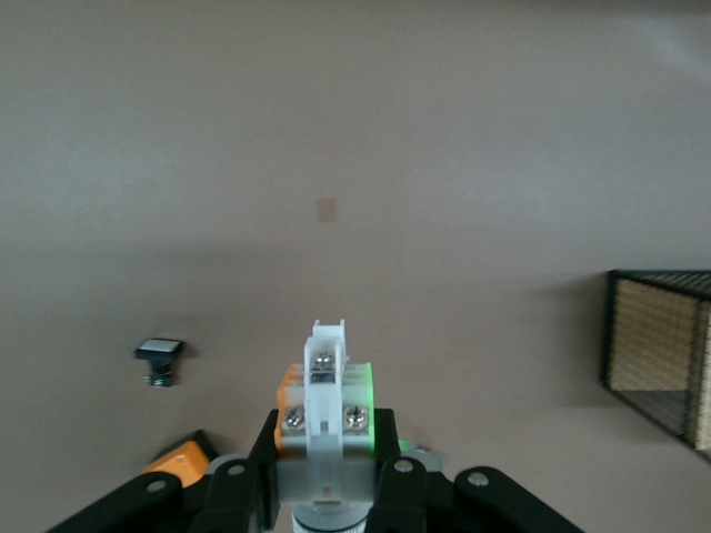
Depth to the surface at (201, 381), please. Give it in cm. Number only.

57.9

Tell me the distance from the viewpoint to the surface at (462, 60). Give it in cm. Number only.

51.4

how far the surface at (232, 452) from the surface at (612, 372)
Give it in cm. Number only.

52.2

